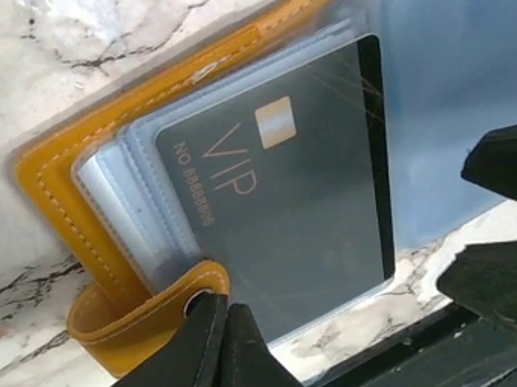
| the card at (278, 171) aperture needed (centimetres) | 5.4 |
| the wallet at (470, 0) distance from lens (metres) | 0.144 |
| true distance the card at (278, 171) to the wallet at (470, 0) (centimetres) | 6.3 |
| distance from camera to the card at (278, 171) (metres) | 0.140 |
